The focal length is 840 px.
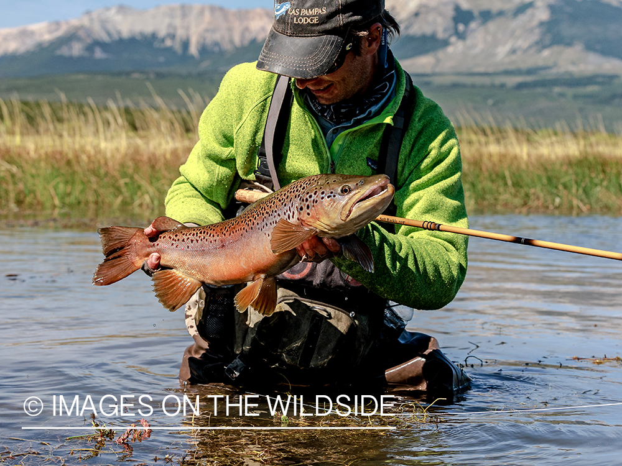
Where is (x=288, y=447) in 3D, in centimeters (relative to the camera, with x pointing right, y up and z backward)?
(-8, -78, -307)

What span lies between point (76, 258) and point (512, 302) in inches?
163

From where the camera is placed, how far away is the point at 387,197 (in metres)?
2.63

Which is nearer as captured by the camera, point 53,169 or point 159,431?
point 159,431

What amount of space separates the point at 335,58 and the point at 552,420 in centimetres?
176

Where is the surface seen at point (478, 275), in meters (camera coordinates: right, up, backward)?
(1.53, -0.39, -7.67)

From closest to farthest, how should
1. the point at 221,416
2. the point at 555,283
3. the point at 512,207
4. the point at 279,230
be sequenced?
1. the point at 279,230
2. the point at 221,416
3. the point at 555,283
4. the point at 512,207

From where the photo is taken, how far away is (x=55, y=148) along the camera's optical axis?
40.6ft

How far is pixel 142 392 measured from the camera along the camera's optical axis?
12.6 feet

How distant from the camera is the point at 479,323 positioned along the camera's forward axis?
566 centimetres

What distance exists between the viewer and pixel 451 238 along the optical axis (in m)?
3.76

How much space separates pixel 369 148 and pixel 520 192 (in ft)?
36.1

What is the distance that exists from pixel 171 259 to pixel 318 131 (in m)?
0.90

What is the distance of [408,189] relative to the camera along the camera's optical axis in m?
3.78

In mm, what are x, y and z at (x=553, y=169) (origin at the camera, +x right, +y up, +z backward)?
(4174, 1088, -14370)

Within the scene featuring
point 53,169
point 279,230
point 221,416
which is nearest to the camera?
point 279,230

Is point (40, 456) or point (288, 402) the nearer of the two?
point (40, 456)

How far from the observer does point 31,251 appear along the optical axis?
27.6 feet

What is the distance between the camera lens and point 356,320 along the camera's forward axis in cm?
374

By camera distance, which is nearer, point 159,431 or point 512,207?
point 159,431

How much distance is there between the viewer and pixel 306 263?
372 cm

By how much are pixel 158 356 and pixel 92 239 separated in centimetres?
505

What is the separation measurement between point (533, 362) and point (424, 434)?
153cm
